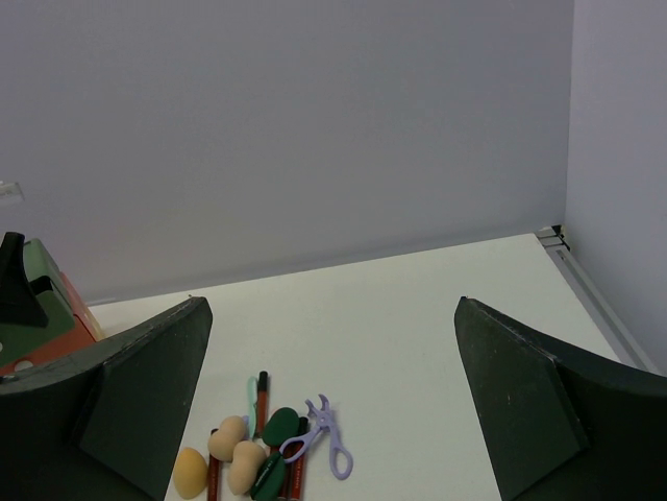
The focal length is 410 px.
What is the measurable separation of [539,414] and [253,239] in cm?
76.5

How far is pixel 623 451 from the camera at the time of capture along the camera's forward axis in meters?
0.062

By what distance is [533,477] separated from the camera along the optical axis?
0.295 ft

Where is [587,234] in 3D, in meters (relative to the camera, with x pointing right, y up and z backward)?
(0.417, 0.024, -0.659)

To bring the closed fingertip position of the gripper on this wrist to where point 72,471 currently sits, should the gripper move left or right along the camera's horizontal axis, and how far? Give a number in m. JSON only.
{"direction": "left", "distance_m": 0.046}

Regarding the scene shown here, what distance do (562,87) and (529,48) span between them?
0.270 feet

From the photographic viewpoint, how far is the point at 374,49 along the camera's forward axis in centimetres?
61.6

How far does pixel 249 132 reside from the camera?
0.700m

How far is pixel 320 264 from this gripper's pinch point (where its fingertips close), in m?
0.699

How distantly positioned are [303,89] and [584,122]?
430 mm

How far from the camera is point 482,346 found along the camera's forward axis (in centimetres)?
12.1

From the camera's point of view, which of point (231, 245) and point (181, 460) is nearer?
point (181, 460)

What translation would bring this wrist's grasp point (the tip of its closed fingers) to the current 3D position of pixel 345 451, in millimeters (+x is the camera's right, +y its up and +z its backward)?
(18, -211, -319)

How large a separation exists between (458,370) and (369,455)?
0.158m

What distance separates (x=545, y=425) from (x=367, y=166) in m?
0.663

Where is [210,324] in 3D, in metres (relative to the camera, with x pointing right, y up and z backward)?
(-0.045, -0.028, -0.153)

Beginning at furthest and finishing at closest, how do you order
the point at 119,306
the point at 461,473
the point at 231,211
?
the point at 119,306 → the point at 231,211 → the point at 461,473

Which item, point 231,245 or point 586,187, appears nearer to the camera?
point 586,187

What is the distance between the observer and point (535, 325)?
0.558 meters

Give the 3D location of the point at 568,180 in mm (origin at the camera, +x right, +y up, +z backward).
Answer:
(411, 119, -702)

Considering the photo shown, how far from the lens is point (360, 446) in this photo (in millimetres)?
472

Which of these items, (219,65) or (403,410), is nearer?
(403,410)

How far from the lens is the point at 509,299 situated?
0.611m

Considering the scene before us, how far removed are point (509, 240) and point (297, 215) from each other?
39.0cm

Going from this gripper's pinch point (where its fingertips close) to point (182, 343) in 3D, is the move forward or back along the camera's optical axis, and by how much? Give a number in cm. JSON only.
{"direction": "back", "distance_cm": 2.5}

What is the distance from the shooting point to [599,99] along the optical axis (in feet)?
1.814

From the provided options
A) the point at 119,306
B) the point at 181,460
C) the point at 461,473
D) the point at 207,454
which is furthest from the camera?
the point at 119,306
